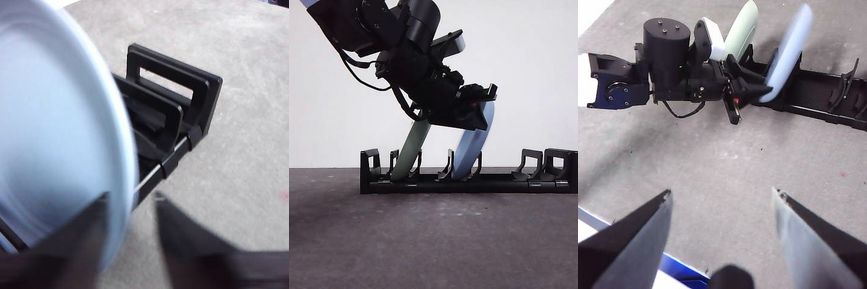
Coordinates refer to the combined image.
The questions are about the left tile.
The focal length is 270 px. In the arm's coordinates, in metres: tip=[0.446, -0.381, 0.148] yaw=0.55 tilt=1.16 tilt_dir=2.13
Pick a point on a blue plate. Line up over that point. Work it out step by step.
Blue plate: pixel (31, 126)
Going straight down, the gripper lands at: (131, 210)
Gap right in the image ≈ -0.068 m
Gap up in the image ≈ 0.067 m
Image right, in the arm's axes = (cos(yaw), sin(yaw)) = (cos(0.55), sin(0.55)) = (0.853, 0.523)
Image up, in the arm's axes = (-sin(yaw), cos(yaw)) = (-0.523, 0.853)
Move = gap right × image right + gap up × image up = -0.068 × (0.853, 0.523) + 0.067 × (-0.523, 0.853) = (-0.093, 0.022) m
Target = tip + move = (0.446, -0.381) + (-0.093, 0.022) = (0.353, -0.359) m
Distance to move = √((-0.093)² + 0.022²) = 0.096 m
Already lined up (within 0.02 m)? 0.096 ≥ 0.02, so no
